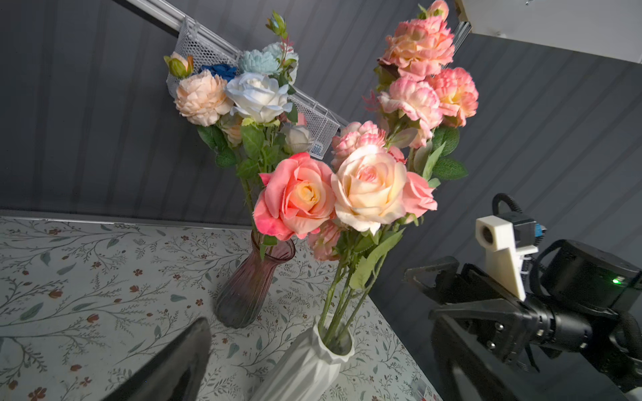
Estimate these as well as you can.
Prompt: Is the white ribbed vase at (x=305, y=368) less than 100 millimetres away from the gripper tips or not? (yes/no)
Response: no

